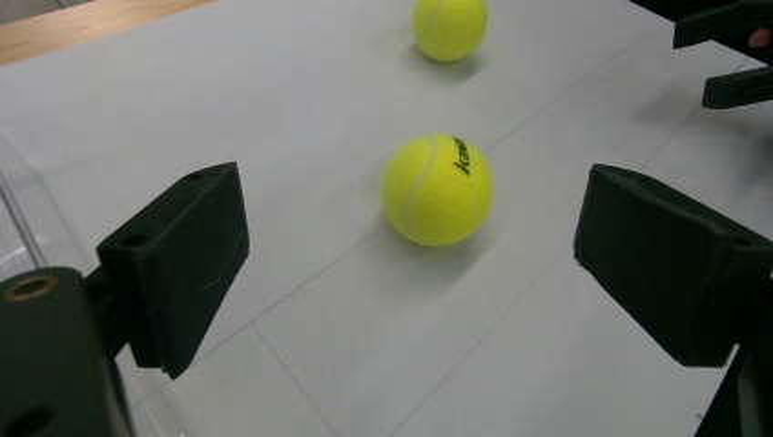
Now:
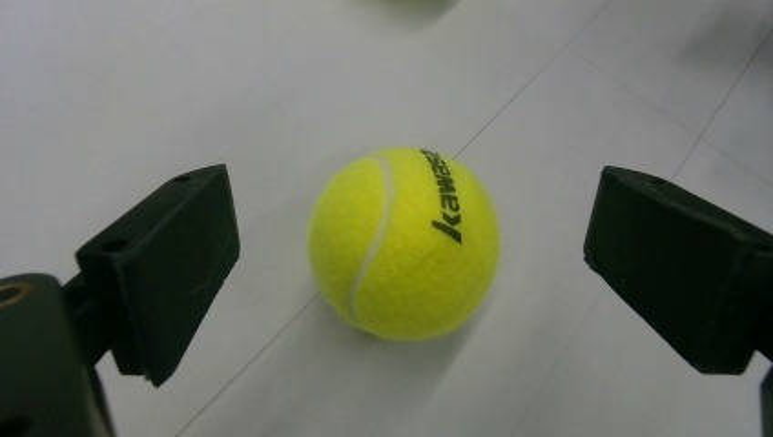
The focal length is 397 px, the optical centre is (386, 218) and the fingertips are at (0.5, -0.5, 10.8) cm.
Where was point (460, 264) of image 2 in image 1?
[468, 186]
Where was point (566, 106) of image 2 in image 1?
[549, 140]
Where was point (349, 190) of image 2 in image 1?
[409, 148]
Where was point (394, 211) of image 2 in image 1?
[434, 156]
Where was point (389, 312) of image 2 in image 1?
[428, 209]
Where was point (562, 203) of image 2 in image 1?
[542, 196]
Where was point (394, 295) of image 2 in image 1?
[431, 199]
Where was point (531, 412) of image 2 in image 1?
[512, 310]
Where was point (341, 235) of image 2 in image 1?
[406, 168]
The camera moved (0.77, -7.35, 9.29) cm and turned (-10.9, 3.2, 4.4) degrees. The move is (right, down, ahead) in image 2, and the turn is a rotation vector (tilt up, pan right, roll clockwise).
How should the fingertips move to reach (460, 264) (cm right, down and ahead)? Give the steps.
Match in image 1: (468, 186)
Lens distortion: small
With the camera's turn undone = (468, 186) rotated by (10.9, -3.2, -4.4) degrees = (442, 103)
Parallax in y = 103 − 264 = -161 px
Pixels from centre = 103 − 218 = -115 px
Depth = (focal length × move down − pixels from centre × move ahead) / parallax = (397 × (-7.35) − (-115) × 9.29) / (-161) = (-2917.95 − (-1068.35)) / (-161) = -1849.6 / (-161) = 11.5 cm
Right of the camera = (x − centre x) × depth / focal length = (460 − 386) × 11.5 / 397 = 2.1 cm
Down from the camera = (y − centre y) × depth / focal length = (264 − 218) × 11.5 / 397 = 1.3 cm
From the fingertips = (right, down, depth) − fingertips = (2.1, 1.3, 11.5) − (0.5, -0.5, 10.8) = (1.6, 1.8, 0.7) cm
Between the fingers? no
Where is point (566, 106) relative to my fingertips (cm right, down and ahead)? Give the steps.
Match in image 1: (549, 140)
Lens distortion: small
With the camera's turn undone = (549, 140) rotated by (10.9, -3.2, -4.4) degrees = (523, 48)
Parallax in y = 48 − 106 = -58 px
Pixels from centre = 48 − 218 = -170 px
Depth = (focal length × move down − pixels from centre × move ahead) / parallax = (397 × (-7.35) − (-170) × 9.29) / (-58) = (-2917.95 − (-1579.3)) / (-58) = -1338.65 / (-58) = 23.1 cm
Right of the camera = (x − centre x) × depth / focal length = (566 − 386) × 23.1 / 397 = 10.5 cm
Down from the camera = (y − centre y) × depth / focal length = (106 − 218) × 23.1 / 397 = -6.5 cm
From the fingertips = (right, down, depth) − fingertips = (10.5, -6.5, 23.1) − (0.5, -0.5, 10.8) = (10.0, -6.0, 12.3) cm
Between the fingers? no
